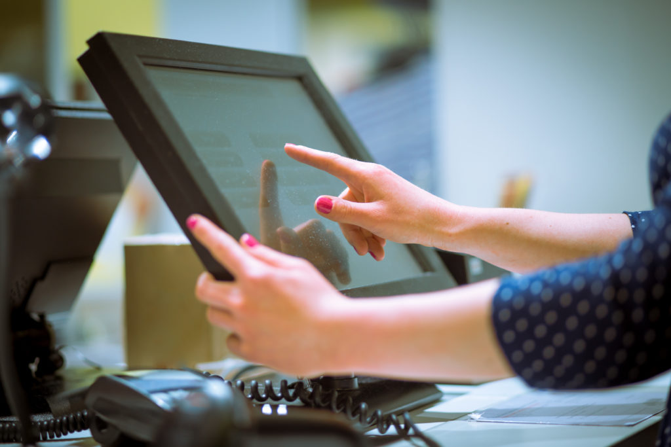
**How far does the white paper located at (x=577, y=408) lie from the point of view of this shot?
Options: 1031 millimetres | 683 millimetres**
1031 millimetres

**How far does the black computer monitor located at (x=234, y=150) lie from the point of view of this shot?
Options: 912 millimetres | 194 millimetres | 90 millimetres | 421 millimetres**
912 millimetres

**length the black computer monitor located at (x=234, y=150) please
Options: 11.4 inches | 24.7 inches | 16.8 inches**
16.8 inches

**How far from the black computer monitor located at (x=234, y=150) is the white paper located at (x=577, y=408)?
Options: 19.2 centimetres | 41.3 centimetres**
41.3 centimetres

